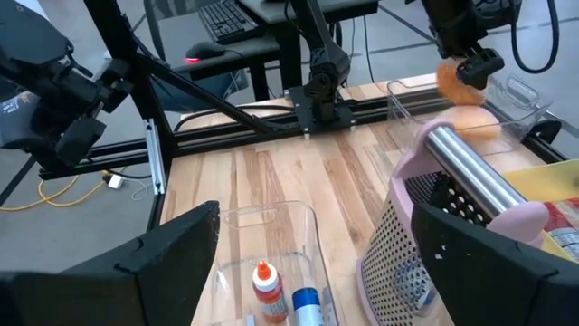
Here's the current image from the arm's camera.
Operator: Depth ordering question: point (x=118, y=131) in front of point (x=557, y=219) relative to the camera? Return a boolean.
Robot: False
Operator: Which is nearer to the camera, would you say: point (x=448, y=67) or point (x=422, y=113)?
Robot: point (x=448, y=67)
Operator: What distance is point (x=461, y=273) from the camera at? [cm] No need to be exact.
Robot: 8
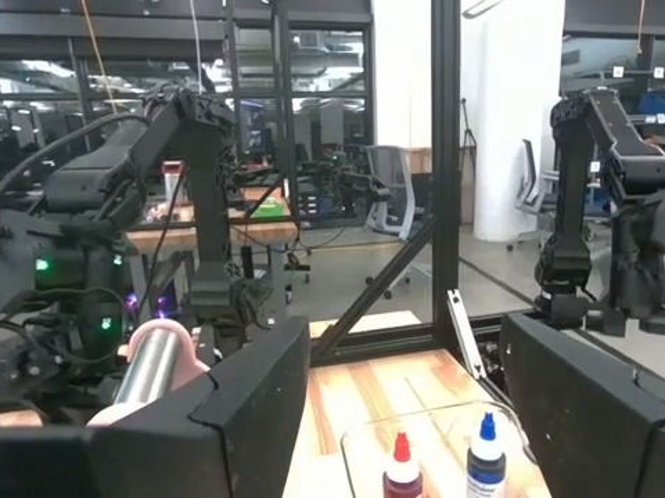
Operator: Depth ordering question: point (x=312, y=454) in front of point (x=191, y=157) relative to the camera? Return a boolean.
Robot: True
Operator: Which is nearer to the camera, would you say: point (x=572, y=215) or point (x=275, y=444)?
Robot: point (x=275, y=444)
Operator: What distance is point (x=387, y=338) from the camera at? [cm] No need to be exact.
Robot: 79
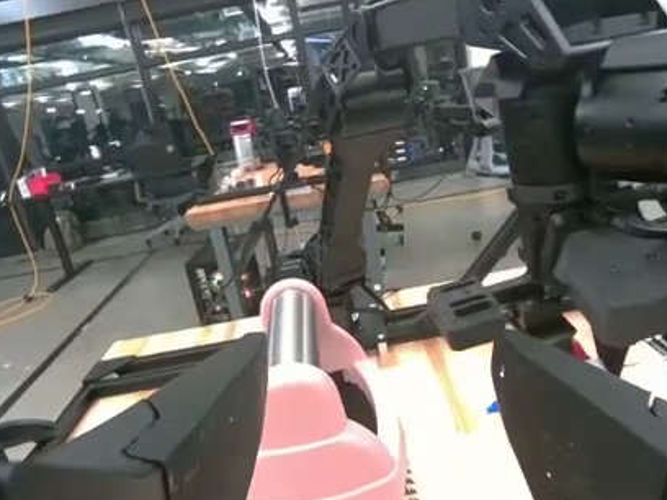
Operator: Depth ordering question: point (x=229, y=7) in front of point (x=393, y=118) relative to the camera? Return a boolean.
Robot: False
Operator: Which is nearer to the camera, would you say: point (x=496, y=44) or point (x=211, y=59)?
Robot: point (x=496, y=44)
Operator: What distance is point (x=20, y=157) from the camera at? [cm] No need to be exact.
Robot: 447
